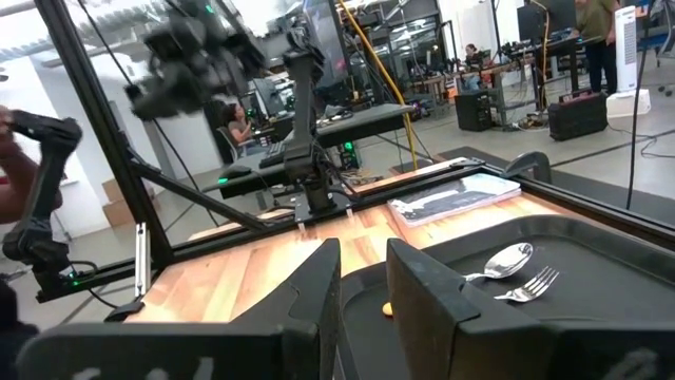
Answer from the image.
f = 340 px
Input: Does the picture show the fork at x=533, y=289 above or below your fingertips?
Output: below
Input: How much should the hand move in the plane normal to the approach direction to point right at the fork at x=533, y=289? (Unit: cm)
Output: right 20.4 cm / down 17.5 cm
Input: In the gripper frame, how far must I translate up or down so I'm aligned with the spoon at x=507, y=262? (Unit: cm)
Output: down 17.1 cm
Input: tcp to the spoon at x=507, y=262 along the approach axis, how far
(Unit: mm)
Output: 265 mm
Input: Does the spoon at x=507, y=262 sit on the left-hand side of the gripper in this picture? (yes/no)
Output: no
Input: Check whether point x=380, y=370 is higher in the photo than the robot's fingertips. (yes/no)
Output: no
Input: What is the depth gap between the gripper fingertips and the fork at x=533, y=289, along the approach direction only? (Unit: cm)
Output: 21.5 cm
